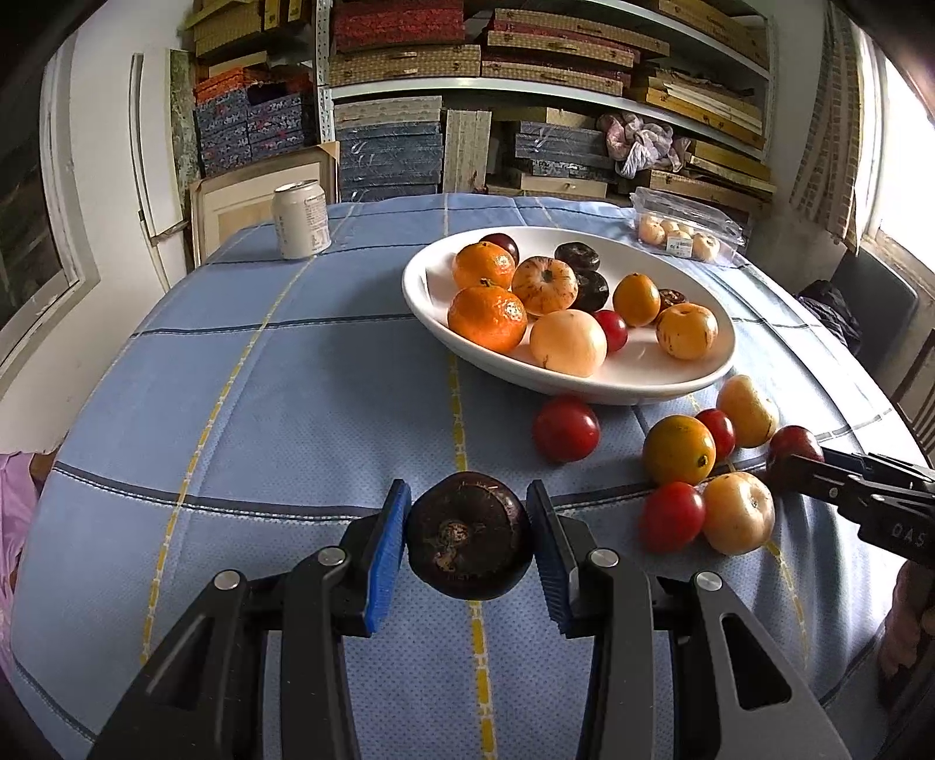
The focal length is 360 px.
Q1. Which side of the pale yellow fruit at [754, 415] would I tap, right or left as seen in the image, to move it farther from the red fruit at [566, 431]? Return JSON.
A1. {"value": "left"}

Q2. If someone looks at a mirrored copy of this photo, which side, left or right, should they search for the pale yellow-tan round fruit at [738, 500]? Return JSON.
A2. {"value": "left"}

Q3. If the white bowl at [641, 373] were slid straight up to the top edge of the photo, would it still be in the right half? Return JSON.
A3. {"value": "yes"}

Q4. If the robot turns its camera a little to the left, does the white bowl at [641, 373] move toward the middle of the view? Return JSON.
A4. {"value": "no"}

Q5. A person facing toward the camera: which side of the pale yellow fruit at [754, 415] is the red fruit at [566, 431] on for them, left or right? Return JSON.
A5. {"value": "right"}

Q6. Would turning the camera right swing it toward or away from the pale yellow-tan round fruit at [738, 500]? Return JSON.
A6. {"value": "toward"}

